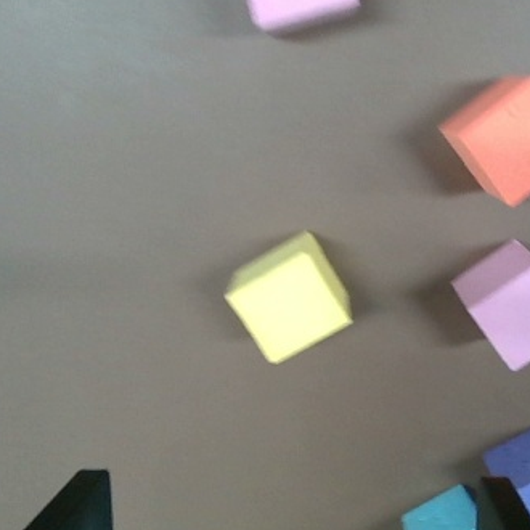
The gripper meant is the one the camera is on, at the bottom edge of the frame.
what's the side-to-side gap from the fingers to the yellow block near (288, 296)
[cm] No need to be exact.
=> 2 cm to the left
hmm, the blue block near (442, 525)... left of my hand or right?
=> Right
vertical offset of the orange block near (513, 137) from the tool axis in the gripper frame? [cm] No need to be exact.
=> 13 cm up
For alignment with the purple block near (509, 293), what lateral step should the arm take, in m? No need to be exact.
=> 0.13 m to the right
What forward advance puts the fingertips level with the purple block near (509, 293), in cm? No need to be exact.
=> Roughly 27 cm
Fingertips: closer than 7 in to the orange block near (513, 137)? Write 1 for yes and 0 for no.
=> 0
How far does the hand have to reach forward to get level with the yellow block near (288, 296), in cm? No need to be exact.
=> Roughly 26 cm
